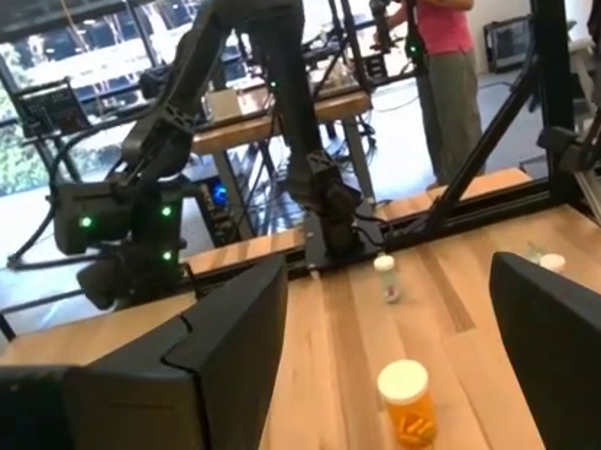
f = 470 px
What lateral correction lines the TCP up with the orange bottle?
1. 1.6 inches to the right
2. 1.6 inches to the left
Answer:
1
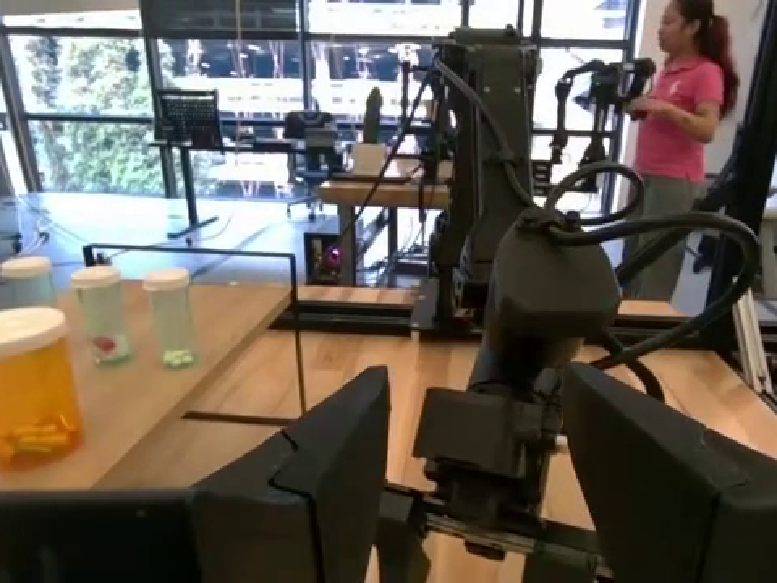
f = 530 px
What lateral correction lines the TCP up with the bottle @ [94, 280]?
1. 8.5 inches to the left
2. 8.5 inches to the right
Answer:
1
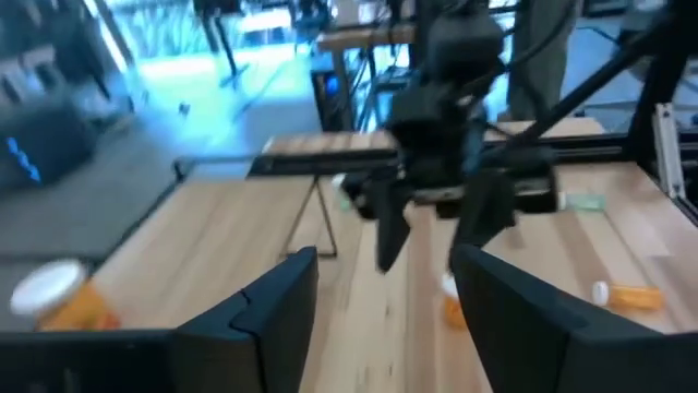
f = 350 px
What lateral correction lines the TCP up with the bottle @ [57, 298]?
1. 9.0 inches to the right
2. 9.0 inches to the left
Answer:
2
